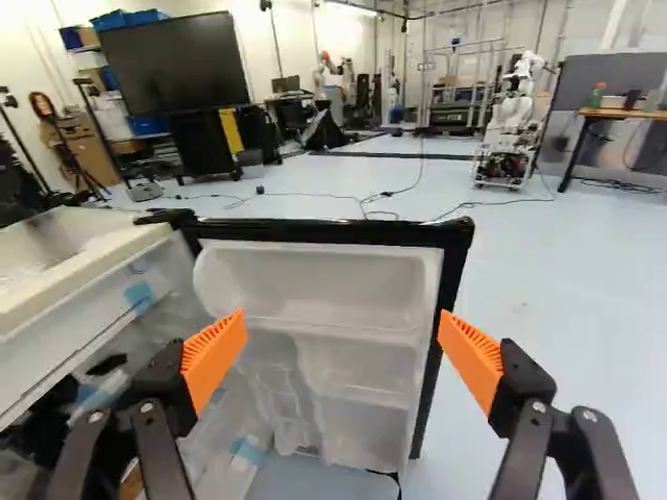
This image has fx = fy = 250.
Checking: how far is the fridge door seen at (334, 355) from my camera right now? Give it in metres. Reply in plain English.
The depth at the fridge door seen at (334, 355) is 0.47 m.
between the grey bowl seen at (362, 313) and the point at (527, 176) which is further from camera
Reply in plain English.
I don't see the grey bowl anywhere in the frame.
